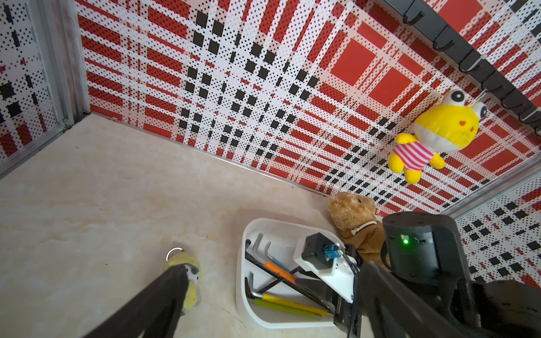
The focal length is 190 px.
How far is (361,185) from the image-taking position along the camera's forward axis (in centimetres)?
67.8

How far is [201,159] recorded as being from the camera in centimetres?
50.0

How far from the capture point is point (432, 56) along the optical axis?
40.7 cm

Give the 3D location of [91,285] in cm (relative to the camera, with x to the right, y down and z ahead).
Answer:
(-24.7, 15.1, 25.8)

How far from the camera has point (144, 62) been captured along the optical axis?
40.5 cm

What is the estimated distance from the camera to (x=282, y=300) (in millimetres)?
351

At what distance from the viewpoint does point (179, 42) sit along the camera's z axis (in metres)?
0.38

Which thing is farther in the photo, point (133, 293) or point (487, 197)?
point (487, 197)

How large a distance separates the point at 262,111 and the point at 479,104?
0.48m

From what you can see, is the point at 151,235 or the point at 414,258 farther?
the point at 151,235

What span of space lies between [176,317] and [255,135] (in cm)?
47.2

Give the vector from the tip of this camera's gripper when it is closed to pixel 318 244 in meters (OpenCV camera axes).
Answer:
(0.058, 0.041, 0.144)

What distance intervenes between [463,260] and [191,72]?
0.53 metres

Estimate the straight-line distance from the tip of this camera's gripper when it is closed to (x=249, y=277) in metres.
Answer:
0.31

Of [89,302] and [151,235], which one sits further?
[151,235]

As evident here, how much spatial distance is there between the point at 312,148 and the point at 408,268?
1.298ft

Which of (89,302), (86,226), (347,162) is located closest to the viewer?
(89,302)

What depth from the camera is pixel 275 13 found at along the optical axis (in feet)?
1.16

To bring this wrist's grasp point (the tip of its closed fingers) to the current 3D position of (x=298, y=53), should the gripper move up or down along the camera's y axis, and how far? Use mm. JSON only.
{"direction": "up", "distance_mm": 275}

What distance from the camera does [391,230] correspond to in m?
0.23

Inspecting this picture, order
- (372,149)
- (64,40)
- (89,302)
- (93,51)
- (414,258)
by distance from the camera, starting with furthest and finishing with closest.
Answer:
(372,149)
(93,51)
(64,40)
(89,302)
(414,258)

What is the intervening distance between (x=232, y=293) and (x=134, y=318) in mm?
311

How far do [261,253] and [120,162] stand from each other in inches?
13.44

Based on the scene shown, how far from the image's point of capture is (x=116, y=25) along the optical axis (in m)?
0.36

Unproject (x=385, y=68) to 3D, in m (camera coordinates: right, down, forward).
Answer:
(0.251, -0.206, 0.424)

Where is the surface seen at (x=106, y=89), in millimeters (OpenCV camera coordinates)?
(-385, -167, 438)

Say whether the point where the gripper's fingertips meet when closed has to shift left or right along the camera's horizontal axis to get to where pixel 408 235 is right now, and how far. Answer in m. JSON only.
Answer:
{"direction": "right", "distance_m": 0.155}
